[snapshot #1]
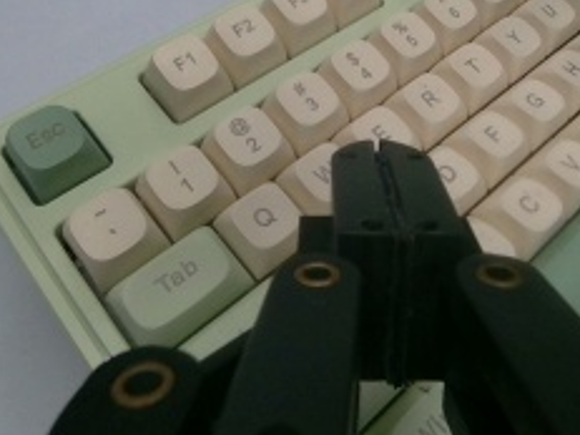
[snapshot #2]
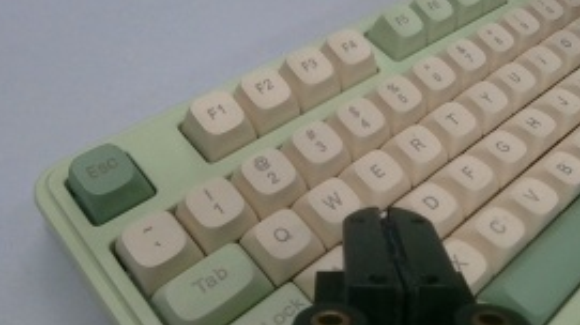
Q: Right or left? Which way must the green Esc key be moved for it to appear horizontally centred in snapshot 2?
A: right
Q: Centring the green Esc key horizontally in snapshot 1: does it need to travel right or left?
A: right
